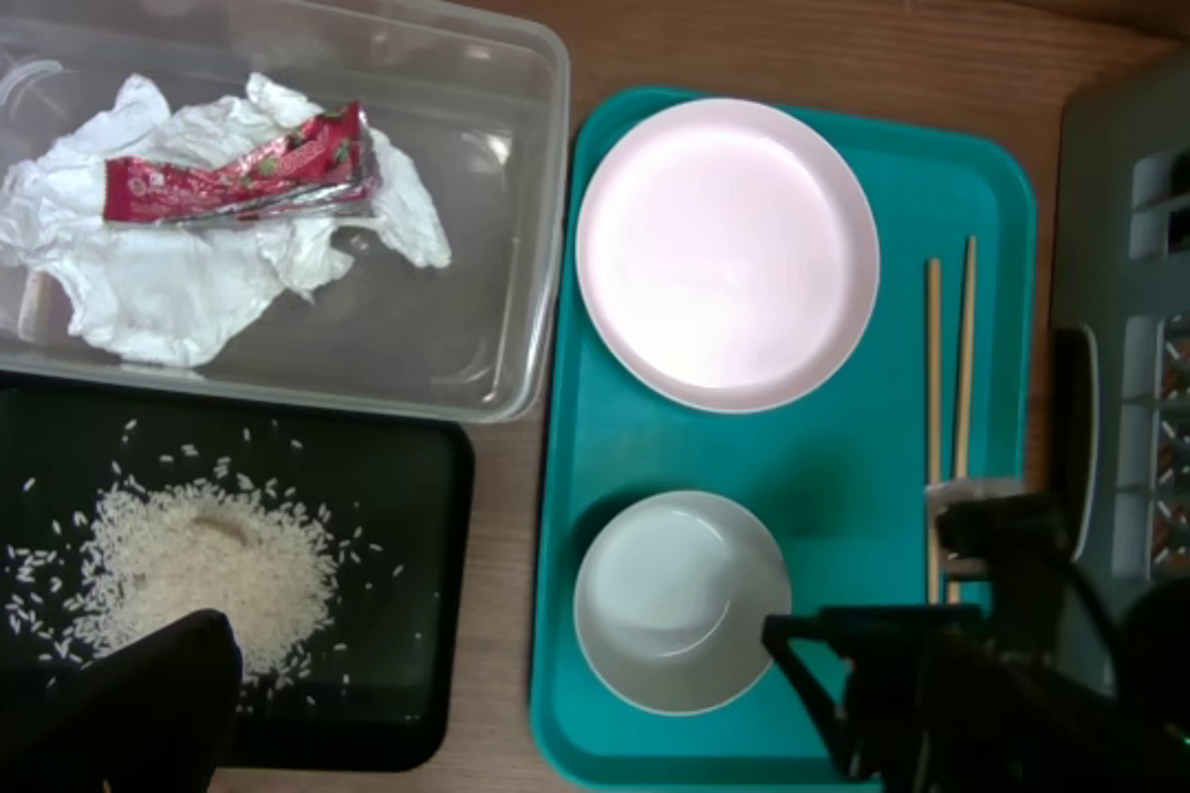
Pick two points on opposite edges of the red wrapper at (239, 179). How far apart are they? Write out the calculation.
Real size: about 13.2 cm
Opposite edges: (105, 211), (371, 149)
Size in pixels = sqrt((371 - 105)^2 + (211 - 149)^2) = 273 px
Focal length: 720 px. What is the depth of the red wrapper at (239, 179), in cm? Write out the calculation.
Depth = focal length * real size / size in pixels = 720 * 13.2 / 273 = 34.8 cm
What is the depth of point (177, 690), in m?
0.081
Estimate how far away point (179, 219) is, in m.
0.351
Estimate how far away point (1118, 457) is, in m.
0.424
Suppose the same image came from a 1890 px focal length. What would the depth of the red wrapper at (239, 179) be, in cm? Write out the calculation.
Depth = focal length * real size / size in pixels = 1890 * 13.2 / 273 = 91.4 cm
